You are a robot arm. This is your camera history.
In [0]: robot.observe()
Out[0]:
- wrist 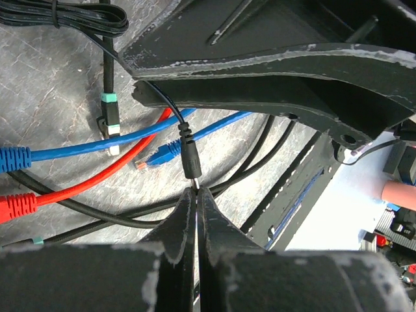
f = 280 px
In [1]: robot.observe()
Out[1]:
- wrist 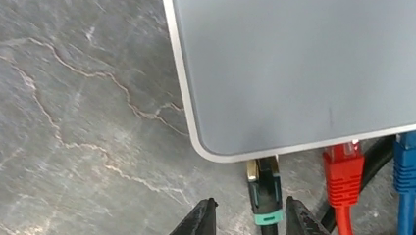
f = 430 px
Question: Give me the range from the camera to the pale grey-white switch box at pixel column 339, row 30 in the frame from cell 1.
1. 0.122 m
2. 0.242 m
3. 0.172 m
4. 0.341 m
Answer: 1.

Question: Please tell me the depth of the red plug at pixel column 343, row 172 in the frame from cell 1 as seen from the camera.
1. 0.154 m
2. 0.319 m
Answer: 1.

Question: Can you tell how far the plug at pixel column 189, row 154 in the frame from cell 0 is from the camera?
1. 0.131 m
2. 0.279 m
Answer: 1.

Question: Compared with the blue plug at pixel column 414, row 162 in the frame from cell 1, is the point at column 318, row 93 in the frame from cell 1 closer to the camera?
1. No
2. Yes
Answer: 2.

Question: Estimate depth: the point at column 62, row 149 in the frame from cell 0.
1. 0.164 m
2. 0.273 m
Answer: 1.

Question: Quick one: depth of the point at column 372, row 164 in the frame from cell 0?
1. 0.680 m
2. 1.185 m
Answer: 1.

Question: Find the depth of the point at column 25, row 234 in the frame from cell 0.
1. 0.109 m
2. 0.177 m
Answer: 2.

